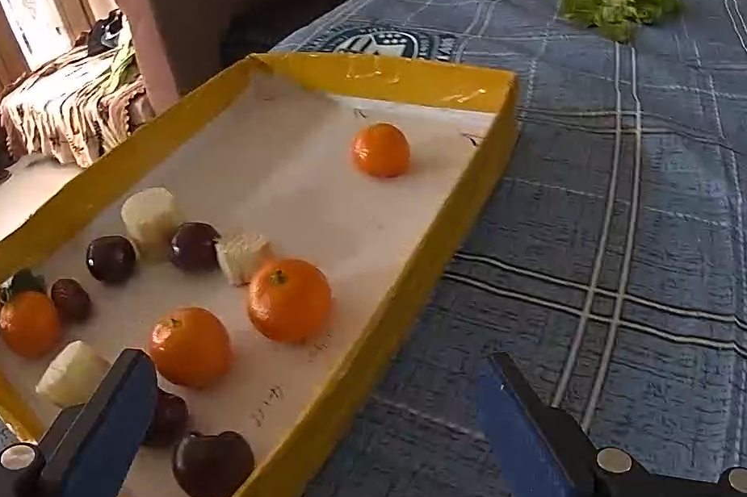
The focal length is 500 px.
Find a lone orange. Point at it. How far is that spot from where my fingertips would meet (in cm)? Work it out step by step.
Where the fingertips would meet: pixel (317, 360), depth ≈ 12.9 cm
Lone orange: pixel (381, 148), depth ≈ 28.2 cm
Forward = object depth - fingertip depth = 28.2 - 12.9 = 15.3 cm
Right of the fingertips ≈ 3.8 cm
Down from the fingertips ≈ -8.0 cm
Total distance = √(forward² + right² + down²) = √(15.3² + 3.8² + (-8.0)²) = 17.7 cm
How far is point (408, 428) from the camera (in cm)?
17.3
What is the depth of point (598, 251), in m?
0.215
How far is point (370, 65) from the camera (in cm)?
34.8
